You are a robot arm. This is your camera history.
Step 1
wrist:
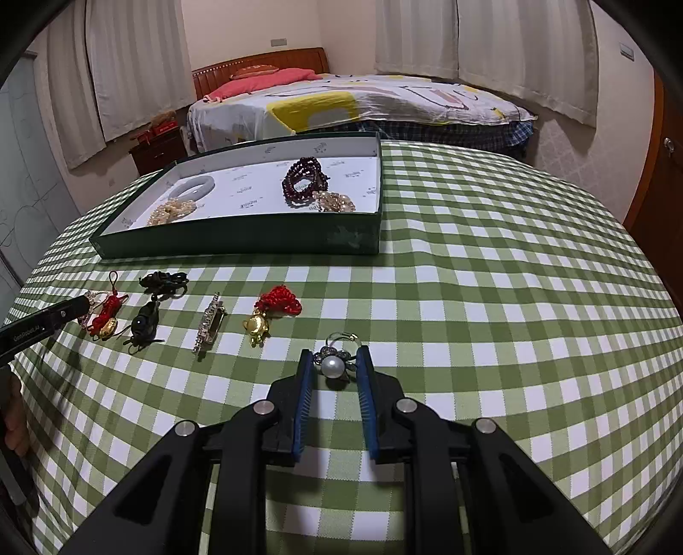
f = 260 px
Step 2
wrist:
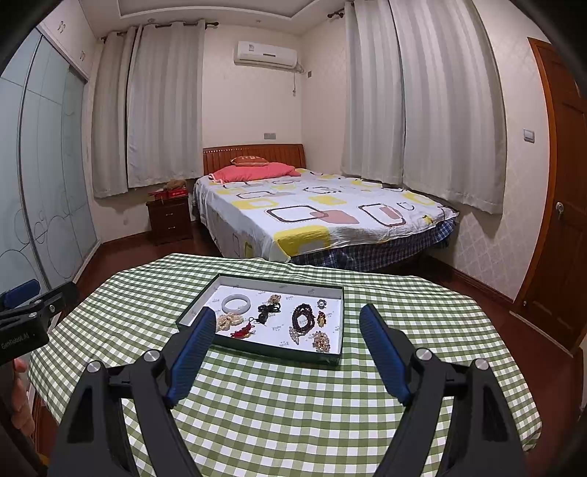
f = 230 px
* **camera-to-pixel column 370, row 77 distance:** 148.7 centimetres
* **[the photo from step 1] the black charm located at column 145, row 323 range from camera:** 14.4 centimetres
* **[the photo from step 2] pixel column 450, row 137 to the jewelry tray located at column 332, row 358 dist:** 163.4 centimetres
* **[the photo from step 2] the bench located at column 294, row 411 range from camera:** 27.8 centimetres
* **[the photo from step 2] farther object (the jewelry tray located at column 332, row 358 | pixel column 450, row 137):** pixel column 450, row 137
